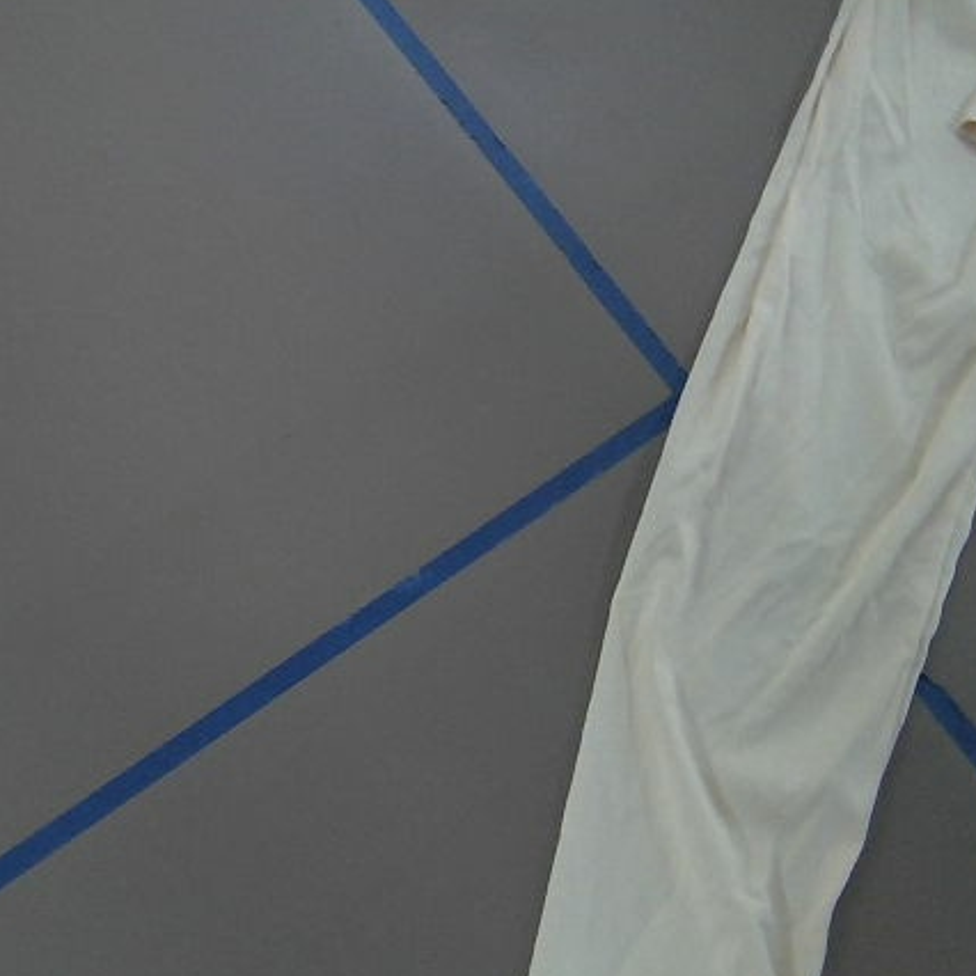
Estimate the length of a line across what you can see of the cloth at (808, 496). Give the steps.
True size ≈ 11.6 cm
Opposite edges: (664, 447), (959, 548)
Size in pixels = √((959 - 664)² + (548 - 447)²) = 312 px
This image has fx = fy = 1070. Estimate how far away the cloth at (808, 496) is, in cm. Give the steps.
Depth = focal length × true size / size in pixels = 1070 × 11.6 / 312 = 39.8 cm
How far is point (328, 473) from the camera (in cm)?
41.3
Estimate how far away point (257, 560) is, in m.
0.41
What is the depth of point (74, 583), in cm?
40.6
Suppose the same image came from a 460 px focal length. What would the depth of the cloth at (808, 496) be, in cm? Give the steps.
Depth = focal length × true size / size in pixels = 460 × 11.6 / 312 = 17.1 cm
